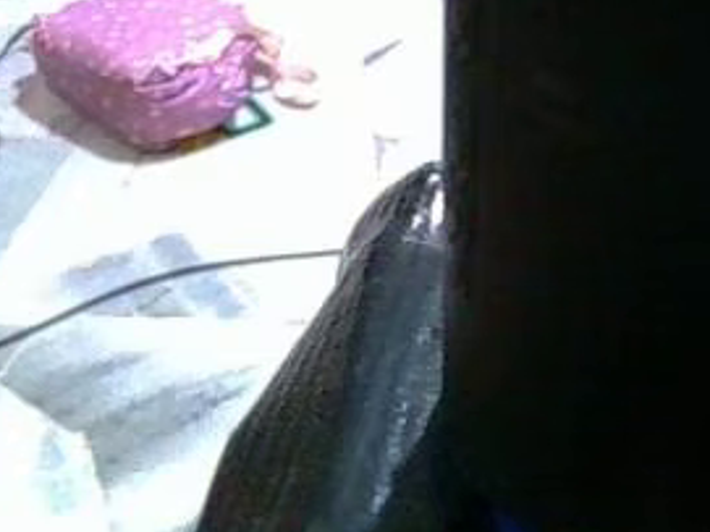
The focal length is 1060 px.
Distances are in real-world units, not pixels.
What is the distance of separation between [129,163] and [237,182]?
0.14 m

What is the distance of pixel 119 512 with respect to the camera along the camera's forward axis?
3.369 ft

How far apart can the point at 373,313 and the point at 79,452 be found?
105.1 centimetres

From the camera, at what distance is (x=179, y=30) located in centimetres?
138.6

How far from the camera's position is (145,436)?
3.559 ft

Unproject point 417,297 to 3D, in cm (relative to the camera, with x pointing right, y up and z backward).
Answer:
(0.4, -0.2, -6.7)

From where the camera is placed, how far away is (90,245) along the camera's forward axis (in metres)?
1.28

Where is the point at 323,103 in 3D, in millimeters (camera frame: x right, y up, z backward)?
(-43, 225, -1482)

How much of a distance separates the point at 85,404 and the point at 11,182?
0.38m

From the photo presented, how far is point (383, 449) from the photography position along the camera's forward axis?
6.0 cm

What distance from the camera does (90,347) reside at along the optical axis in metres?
1.17

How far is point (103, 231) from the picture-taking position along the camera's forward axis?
1.30m

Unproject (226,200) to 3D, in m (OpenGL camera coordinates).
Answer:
(-0.153, 0.082, -1.335)

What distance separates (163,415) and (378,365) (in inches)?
41.83

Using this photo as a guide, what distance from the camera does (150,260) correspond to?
1.26 m

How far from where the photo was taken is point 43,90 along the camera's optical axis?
150.9 centimetres

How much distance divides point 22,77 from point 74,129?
152mm
